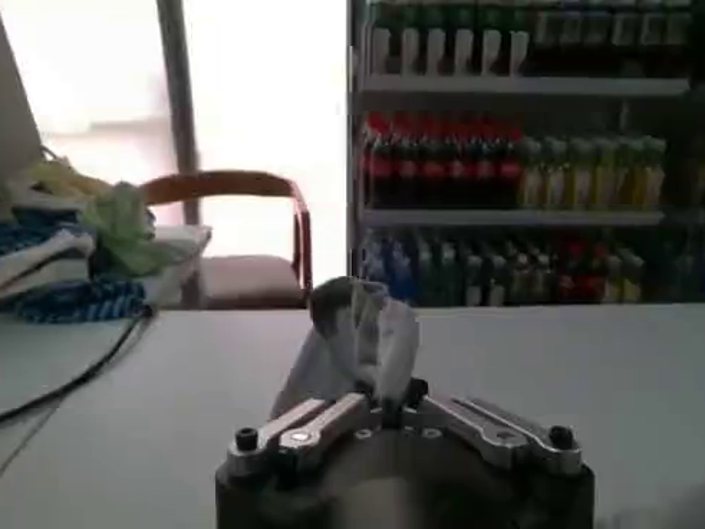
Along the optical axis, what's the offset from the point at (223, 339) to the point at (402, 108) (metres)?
That's about 0.97 m.

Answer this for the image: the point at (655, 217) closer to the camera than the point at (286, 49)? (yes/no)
yes

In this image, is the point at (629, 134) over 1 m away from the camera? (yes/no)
yes

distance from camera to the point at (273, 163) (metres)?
Roughly 1.88 m from the viewpoint.

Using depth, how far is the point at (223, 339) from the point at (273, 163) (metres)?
It's about 1.41 m.

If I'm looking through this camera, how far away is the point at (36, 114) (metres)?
Roughly 1.79 m from the viewpoint.

